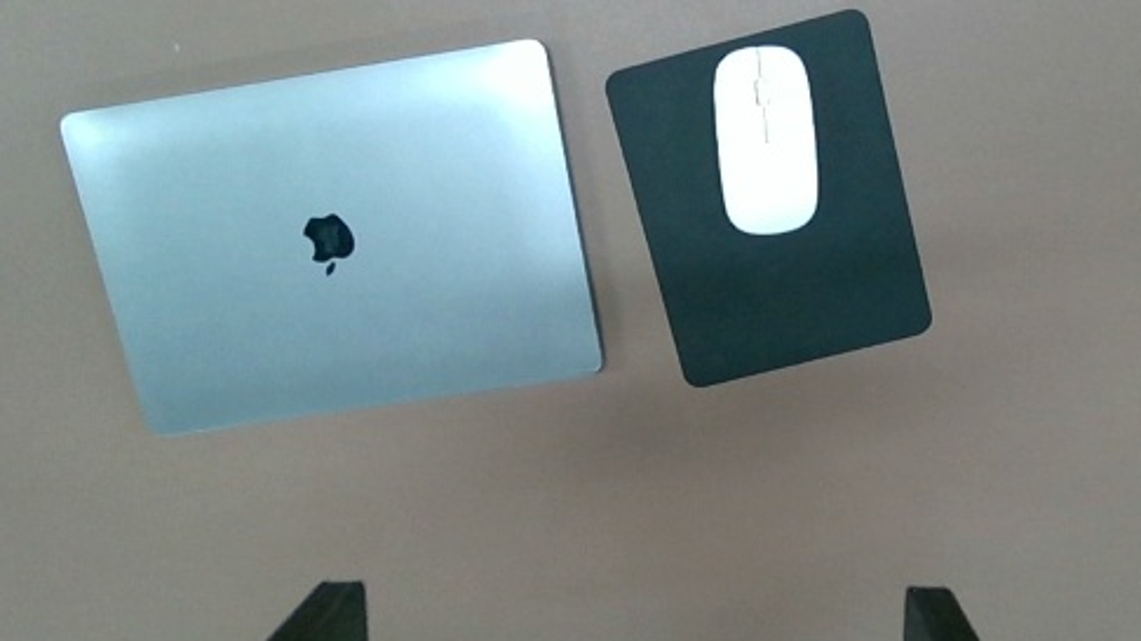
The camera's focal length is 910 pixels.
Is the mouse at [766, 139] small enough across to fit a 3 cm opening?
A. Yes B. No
B. No
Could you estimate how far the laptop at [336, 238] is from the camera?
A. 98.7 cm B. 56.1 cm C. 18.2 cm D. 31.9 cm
B. 56.1 cm
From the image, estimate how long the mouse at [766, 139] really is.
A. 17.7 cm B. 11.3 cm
B. 11.3 cm
